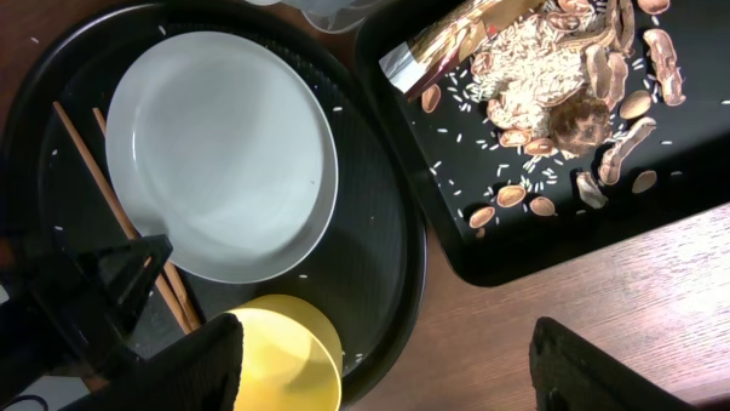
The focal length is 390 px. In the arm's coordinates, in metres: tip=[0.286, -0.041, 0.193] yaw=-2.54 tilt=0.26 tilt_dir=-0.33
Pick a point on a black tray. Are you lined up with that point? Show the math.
Black tray: pixel (719, 133)
Going straight down, the gripper lands at: (427, 185)
Gap right in the picture ≈ 0.183 m
Gap up in the picture ≈ 0.038 m
Picture right, in the arm's axes = (cos(yaw), sin(yaw)) = (cos(-2.54), sin(-2.54)) = (-0.824, -0.566)
Picture up, in the arm's axes = (-sin(yaw), cos(yaw)) = (0.566, -0.824)
Move = gap right × picture right + gap up × picture up = 0.183 × (-0.824, -0.566) + 0.038 × (0.566, -0.824) = (-0.129, -0.135) m
New position = tip + move = (0.286, -0.041) + (-0.129, -0.135) = (0.157, -0.176) m
Length of the move = √((-0.129)² + (-0.135)²) = 0.187 m
Lined up (within 0.02 m)? 0.187 ≥ 0.02, so no
